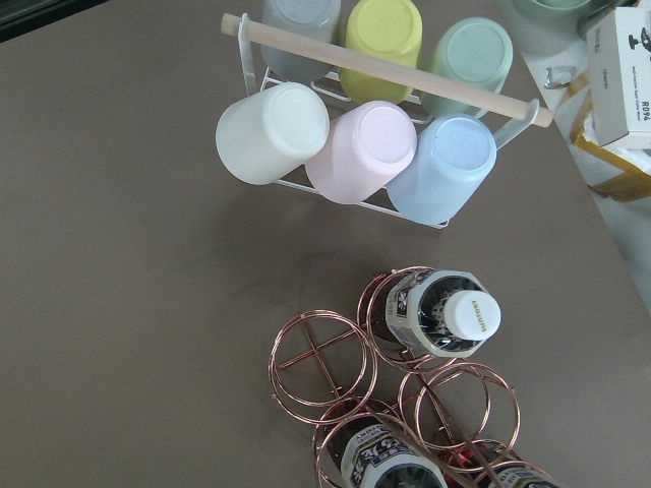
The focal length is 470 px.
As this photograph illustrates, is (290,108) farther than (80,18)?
No

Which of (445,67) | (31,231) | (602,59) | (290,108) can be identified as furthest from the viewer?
(602,59)

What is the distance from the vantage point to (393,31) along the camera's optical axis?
364 mm

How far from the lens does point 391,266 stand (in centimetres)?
50.6

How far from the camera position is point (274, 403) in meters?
0.48

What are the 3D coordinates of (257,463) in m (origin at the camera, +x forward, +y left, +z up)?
(0.474, 0.068, -0.217)

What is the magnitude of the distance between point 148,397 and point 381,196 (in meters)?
0.32

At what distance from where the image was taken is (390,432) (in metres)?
0.38

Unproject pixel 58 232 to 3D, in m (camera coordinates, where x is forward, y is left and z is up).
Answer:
(0.482, 0.273, 0.015)

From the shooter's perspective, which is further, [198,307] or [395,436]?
[198,307]

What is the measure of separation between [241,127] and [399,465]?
275 mm

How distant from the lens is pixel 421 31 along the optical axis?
1.212ft

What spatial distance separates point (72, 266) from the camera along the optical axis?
480 mm

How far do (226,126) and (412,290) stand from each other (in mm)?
200

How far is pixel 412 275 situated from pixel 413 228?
138mm

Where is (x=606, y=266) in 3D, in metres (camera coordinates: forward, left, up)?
(0.524, -0.312, -0.022)

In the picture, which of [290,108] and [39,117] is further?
[39,117]

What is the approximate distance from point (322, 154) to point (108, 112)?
26.4 centimetres

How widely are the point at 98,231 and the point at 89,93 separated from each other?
14.9 centimetres

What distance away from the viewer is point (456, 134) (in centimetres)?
35.8

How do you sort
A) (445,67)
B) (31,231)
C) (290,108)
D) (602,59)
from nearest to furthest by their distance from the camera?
(290,108), (445,67), (31,231), (602,59)

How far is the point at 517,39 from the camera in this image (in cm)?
63.8

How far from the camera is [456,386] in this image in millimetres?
498
